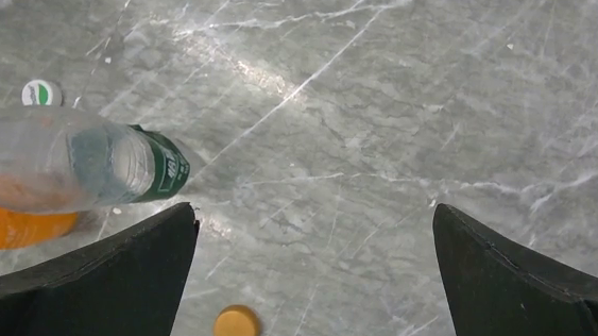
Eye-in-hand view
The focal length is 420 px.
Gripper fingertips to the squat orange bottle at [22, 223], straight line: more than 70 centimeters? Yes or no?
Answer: no
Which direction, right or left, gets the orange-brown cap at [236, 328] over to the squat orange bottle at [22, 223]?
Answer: left
